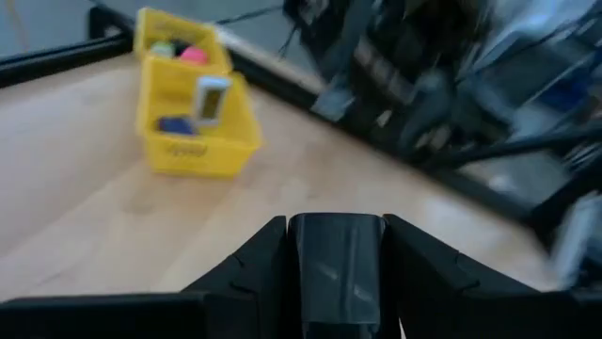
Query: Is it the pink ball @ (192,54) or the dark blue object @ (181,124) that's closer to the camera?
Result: The dark blue object sits closer.
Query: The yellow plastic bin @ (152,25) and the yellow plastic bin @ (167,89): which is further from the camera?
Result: Looks like the yellow plastic bin @ (152,25).
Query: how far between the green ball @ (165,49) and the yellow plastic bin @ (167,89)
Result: My estimate is 93 millimeters.
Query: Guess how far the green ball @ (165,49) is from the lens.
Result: 433 millimeters from the camera.
